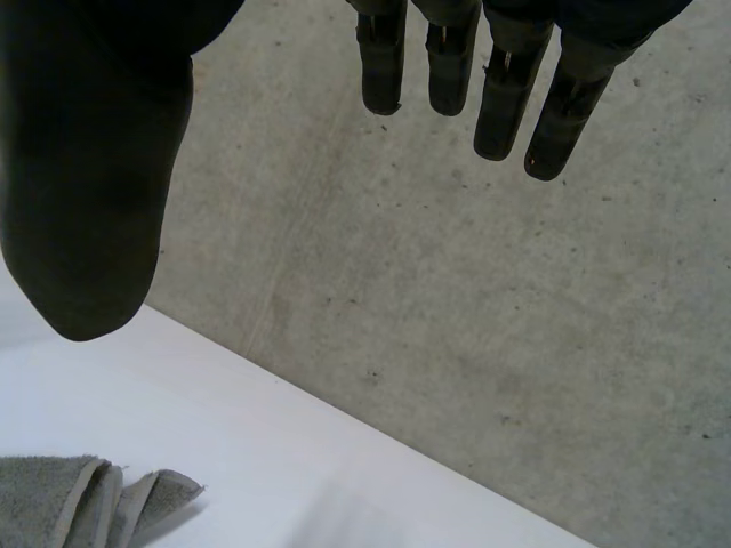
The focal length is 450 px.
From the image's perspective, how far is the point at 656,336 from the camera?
59.6 centimetres

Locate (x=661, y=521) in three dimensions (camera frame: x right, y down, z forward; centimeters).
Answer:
(41.1, 34.4, 61.0)

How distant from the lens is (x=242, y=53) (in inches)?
28.01

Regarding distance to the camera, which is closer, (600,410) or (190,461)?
(190,461)

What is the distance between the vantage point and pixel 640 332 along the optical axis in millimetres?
601

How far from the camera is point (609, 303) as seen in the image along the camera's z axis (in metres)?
0.608

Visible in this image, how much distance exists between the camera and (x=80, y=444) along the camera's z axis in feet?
1.462

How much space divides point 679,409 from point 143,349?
0.749 meters

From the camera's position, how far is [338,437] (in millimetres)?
637

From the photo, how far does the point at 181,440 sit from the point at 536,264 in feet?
1.662

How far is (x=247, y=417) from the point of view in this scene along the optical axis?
60.1 cm

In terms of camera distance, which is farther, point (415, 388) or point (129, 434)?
point (415, 388)

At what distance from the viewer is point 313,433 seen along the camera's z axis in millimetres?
625

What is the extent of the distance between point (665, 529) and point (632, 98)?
0.582 m

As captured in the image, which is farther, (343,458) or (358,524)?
(343,458)

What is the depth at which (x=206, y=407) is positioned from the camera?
58.5 centimetres

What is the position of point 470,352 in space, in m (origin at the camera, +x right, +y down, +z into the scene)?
(0.159, 0.120, 0.660)

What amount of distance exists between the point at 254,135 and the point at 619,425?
68.8 cm

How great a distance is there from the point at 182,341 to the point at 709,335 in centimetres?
75.4

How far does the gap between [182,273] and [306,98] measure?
0.359 m

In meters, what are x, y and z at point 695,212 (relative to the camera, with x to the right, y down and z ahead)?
(0.429, -0.074, 0.574)
